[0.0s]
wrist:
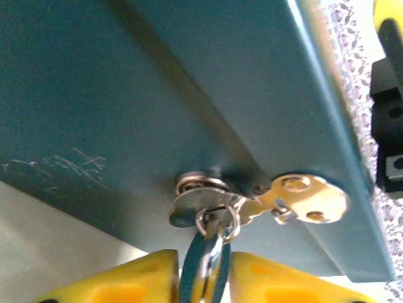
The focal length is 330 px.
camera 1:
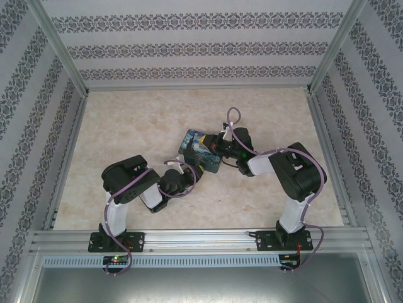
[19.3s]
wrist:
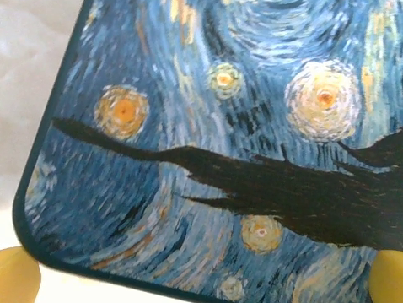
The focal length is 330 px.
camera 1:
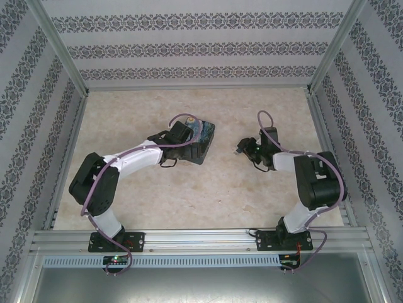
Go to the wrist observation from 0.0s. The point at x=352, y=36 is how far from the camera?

Around 26.8 in

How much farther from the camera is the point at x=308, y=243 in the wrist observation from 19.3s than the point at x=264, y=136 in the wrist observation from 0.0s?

1.6 in

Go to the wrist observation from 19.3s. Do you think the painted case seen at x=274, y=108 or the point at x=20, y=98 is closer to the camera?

The painted case seen at x=274, y=108

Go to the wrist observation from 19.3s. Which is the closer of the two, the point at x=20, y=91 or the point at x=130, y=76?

The point at x=130, y=76

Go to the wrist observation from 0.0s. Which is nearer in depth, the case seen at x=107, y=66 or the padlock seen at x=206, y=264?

The case

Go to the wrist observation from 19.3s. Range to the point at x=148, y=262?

Around 3.5 in

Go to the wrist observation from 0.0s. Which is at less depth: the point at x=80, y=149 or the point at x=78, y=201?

The point at x=80, y=149

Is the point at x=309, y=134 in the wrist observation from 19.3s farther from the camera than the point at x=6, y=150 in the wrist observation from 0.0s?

Yes

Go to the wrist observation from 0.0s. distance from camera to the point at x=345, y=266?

Around 4.1 in

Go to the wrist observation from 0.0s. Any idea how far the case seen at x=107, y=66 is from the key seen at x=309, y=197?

Around 1.7 in

